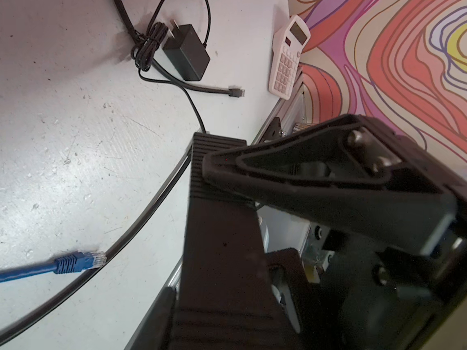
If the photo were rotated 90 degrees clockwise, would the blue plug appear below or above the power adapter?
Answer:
Above.
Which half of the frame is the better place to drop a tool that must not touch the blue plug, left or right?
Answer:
Right.
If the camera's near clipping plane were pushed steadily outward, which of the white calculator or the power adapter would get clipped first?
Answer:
The power adapter.
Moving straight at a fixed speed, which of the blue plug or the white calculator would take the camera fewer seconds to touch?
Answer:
The blue plug.
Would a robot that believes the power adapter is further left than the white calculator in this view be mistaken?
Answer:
No.
